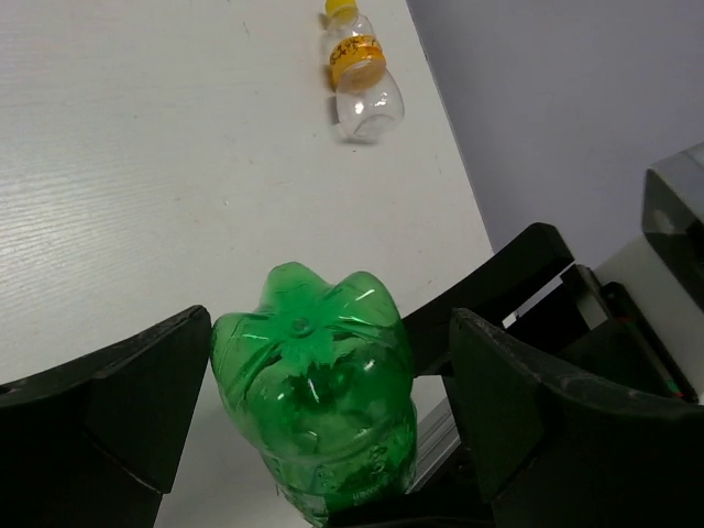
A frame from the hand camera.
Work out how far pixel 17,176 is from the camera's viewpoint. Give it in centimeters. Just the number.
27.2
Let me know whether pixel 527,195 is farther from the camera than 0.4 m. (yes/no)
Yes.
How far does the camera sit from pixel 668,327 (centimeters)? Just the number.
14.8
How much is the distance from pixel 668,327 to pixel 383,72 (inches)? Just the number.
14.4
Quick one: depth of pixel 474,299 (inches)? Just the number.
7.2
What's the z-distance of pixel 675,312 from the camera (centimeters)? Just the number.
14.7
